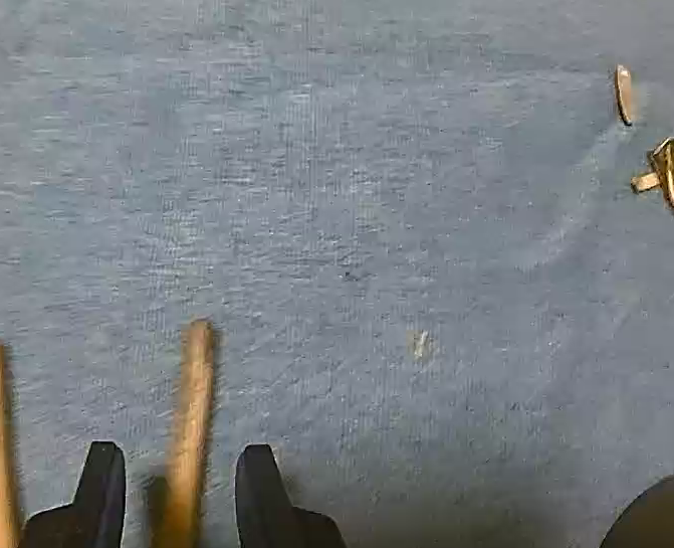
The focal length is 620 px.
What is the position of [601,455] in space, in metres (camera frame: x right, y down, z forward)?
(0.073, 0.046, 0.151)

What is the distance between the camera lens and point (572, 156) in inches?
6.94

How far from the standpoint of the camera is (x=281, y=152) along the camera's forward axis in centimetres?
16.5

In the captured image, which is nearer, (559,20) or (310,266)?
(310,266)

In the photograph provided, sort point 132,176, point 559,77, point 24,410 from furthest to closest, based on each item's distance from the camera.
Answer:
point 559,77, point 132,176, point 24,410

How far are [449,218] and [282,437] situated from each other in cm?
7.2

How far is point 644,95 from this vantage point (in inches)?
7.44

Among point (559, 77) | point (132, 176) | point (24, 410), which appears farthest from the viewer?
point (559, 77)

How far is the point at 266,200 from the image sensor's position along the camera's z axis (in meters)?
0.16

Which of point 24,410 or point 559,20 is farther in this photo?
point 559,20

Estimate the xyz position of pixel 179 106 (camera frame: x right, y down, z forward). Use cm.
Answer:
(-4.3, -4.8, 16.7)

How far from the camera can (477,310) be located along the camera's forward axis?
15.8 cm

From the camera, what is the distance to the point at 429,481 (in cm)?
14.4

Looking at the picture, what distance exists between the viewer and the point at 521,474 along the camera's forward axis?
147mm

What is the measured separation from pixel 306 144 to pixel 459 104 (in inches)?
1.91

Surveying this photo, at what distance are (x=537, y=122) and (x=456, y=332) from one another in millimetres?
71

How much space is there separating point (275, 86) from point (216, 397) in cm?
8.9

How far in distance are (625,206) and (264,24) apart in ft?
0.40

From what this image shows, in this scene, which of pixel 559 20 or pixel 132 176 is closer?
pixel 132 176

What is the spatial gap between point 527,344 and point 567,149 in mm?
62

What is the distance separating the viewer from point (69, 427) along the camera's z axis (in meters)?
0.14

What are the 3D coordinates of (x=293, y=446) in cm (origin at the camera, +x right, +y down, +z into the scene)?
(-0.9, 4.1, 14.2)

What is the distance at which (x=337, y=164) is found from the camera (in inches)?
6.54
